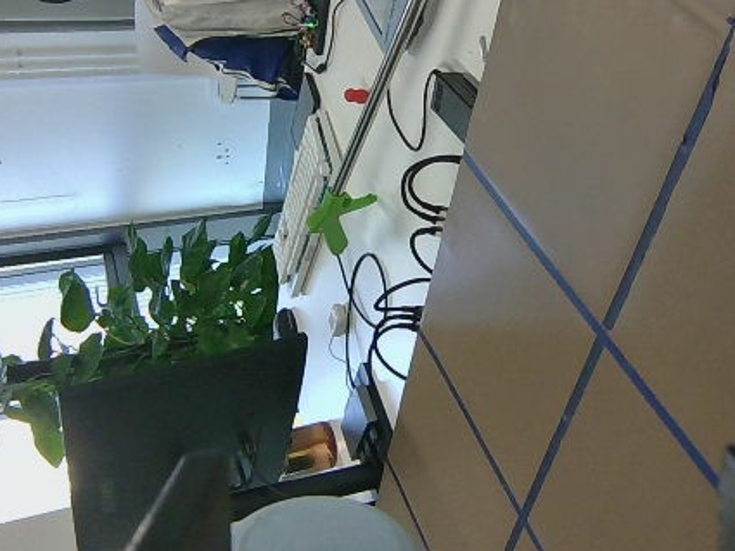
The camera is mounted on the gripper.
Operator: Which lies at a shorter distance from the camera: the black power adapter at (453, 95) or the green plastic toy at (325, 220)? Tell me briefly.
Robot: The black power adapter, it seems.
